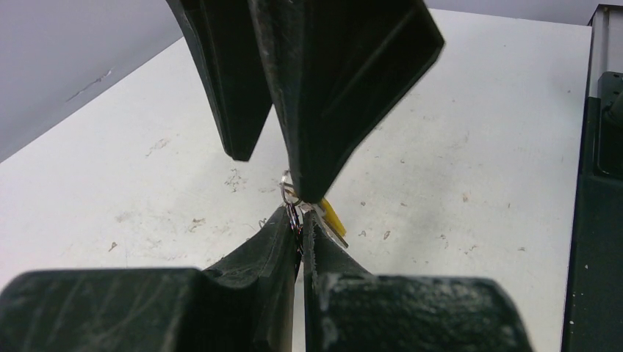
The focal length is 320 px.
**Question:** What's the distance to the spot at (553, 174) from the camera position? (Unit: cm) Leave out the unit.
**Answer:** 34.7

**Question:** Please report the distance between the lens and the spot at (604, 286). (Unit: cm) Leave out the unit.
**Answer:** 27.0

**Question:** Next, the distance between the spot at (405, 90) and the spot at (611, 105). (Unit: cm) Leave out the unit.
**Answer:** 41.8

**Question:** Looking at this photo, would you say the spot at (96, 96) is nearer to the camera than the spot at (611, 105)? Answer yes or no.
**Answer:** No

